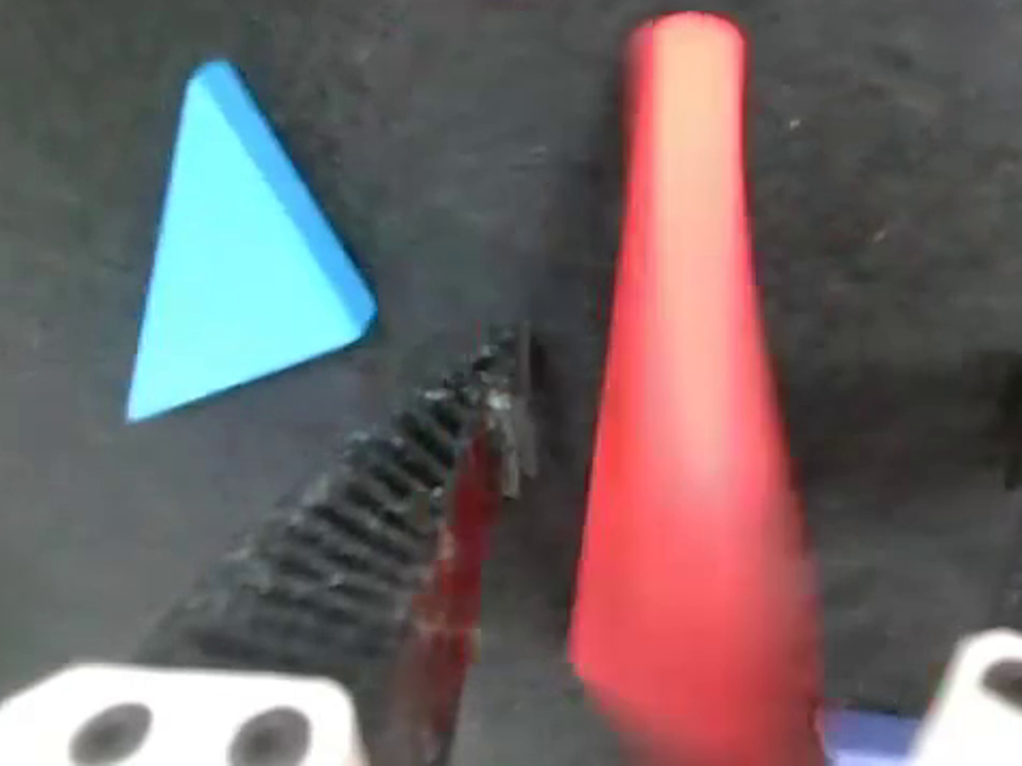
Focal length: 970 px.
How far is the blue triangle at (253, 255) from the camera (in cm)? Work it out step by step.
Real size ~ 2.6 cm
Edges: (157, 237), (362, 276)
Size in pixels = sqrt((362 - 157)**2 + (276 - 237)**2) = 209 px
Distance = focal length * real size / size in pixels = 970 * 2.6 / 209 = 12.1 cm
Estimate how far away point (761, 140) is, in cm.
10.3
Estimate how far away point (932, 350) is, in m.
0.111
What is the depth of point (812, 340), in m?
0.113
